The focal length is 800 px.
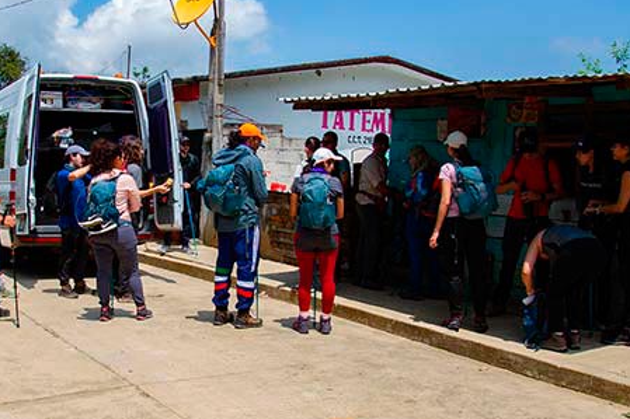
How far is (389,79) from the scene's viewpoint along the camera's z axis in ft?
71.5

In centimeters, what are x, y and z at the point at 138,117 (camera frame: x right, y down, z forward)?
(-231, -122, 1026)

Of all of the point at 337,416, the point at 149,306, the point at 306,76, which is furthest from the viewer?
the point at 306,76

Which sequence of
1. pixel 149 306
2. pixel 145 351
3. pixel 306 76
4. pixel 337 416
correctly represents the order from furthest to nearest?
1. pixel 306 76
2. pixel 149 306
3. pixel 145 351
4. pixel 337 416

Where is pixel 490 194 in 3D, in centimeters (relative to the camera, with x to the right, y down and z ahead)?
(152, -14, 720)

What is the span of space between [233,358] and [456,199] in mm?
2404

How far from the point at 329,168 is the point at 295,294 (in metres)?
2.24

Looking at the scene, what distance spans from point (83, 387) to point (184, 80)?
14.0 metres

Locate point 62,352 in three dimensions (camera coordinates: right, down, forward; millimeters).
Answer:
(-2043, 1161, 6272)

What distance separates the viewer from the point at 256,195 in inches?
286

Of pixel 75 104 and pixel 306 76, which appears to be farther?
pixel 306 76

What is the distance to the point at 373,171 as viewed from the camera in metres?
9.27

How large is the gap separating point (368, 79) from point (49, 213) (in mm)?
11829

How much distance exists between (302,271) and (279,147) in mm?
9853

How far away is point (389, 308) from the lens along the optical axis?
8.33m

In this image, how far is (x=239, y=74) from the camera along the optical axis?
19642 mm

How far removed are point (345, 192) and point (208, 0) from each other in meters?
4.06

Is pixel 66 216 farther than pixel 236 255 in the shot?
Yes

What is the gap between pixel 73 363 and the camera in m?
5.94

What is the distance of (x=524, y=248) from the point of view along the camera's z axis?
28.1 ft

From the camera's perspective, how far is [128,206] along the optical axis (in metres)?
7.43

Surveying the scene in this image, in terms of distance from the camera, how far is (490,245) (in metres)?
8.99

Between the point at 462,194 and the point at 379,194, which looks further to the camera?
the point at 379,194
